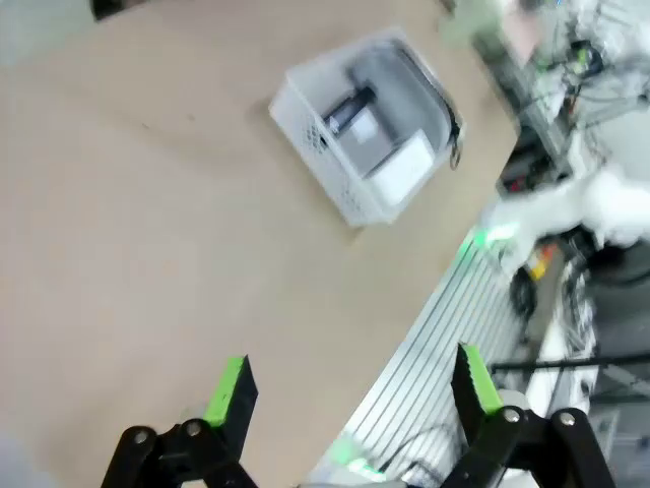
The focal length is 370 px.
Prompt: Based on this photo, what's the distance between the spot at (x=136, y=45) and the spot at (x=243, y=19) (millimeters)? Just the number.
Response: 168

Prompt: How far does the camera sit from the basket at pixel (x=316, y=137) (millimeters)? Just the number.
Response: 429

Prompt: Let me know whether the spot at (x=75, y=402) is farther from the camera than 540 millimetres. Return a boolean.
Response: False

